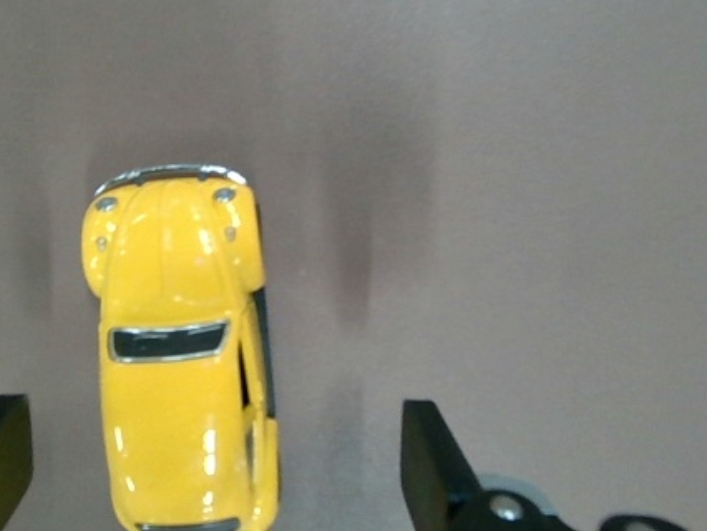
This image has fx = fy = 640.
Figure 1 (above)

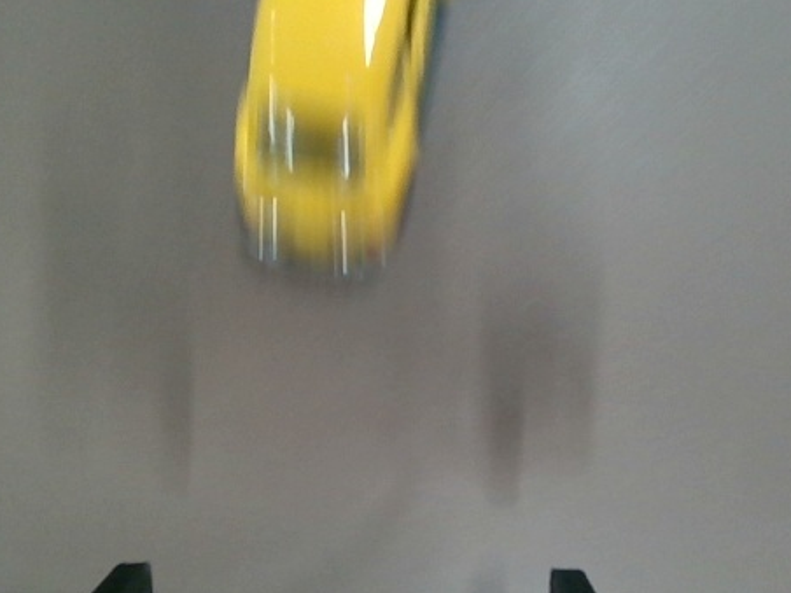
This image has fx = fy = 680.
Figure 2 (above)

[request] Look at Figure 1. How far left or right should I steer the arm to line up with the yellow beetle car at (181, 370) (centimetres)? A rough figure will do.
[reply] 1 cm left
